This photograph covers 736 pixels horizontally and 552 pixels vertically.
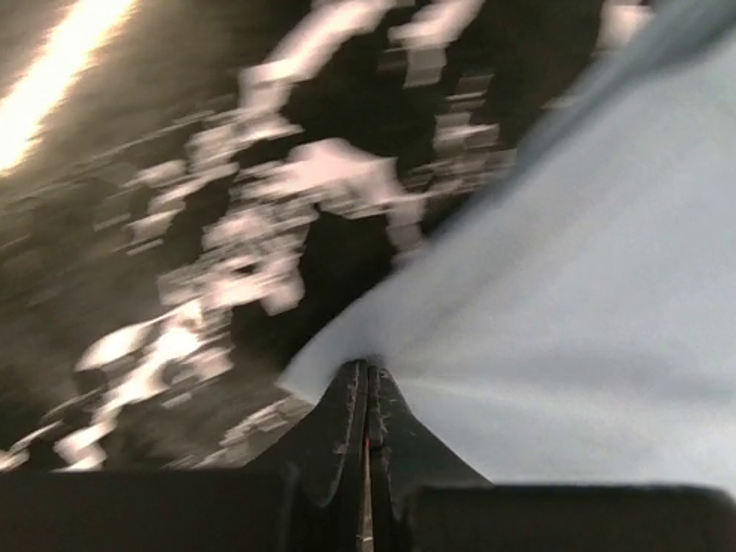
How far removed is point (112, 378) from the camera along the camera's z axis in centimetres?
14.3

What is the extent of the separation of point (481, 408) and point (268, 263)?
0.251ft

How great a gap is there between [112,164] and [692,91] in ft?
0.44

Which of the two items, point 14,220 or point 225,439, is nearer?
point 14,220

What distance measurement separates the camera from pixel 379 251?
0.14 meters

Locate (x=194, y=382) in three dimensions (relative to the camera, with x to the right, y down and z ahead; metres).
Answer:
(-0.044, 0.027, 0.148)

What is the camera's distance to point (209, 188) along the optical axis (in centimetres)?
13.0

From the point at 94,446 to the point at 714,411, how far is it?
0.19m

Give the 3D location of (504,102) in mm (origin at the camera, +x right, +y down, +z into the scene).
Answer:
(31, -39, 134)

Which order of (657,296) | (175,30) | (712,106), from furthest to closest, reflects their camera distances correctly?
(657,296) > (712,106) > (175,30)

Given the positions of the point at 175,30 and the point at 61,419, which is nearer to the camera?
the point at 175,30

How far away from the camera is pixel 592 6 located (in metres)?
0.13

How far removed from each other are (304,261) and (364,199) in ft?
0.07

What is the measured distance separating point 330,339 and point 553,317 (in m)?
0.06

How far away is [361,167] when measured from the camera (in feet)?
0.44

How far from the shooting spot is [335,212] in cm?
13.7

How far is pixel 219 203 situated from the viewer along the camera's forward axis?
5.17 inches

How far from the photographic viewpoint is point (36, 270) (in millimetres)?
130

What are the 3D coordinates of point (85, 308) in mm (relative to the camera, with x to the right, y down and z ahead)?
(-66, 8, 135)

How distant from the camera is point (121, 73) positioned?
118 mm

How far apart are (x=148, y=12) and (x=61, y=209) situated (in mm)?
45

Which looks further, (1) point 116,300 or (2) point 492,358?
(2) point 492,358

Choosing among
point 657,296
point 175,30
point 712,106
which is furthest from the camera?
point 657,296
